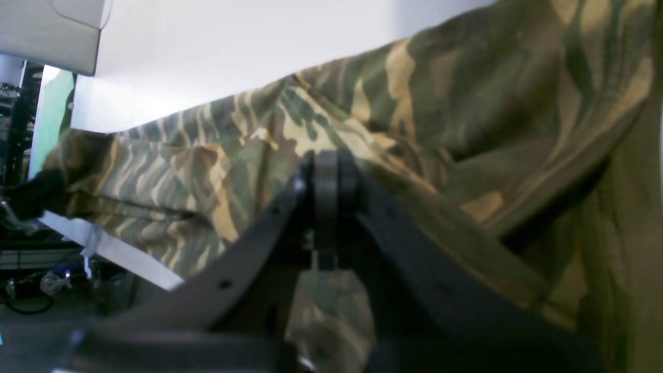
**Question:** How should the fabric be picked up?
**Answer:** Pinch a raised fold or an edge of the cloth gently and lift it slowly so it doesn't snag.

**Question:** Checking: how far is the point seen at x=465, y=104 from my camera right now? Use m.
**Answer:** 0.134 m

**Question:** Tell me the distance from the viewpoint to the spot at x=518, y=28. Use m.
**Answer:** 0.123 m

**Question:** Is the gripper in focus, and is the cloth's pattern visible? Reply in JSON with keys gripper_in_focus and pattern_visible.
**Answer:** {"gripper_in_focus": false, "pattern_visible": true}

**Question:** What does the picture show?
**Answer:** A rumpled camouflage-patterned cloth lies on a white surface, with a dark, blurry gripper in front of it and dark equipment and cables at the left.

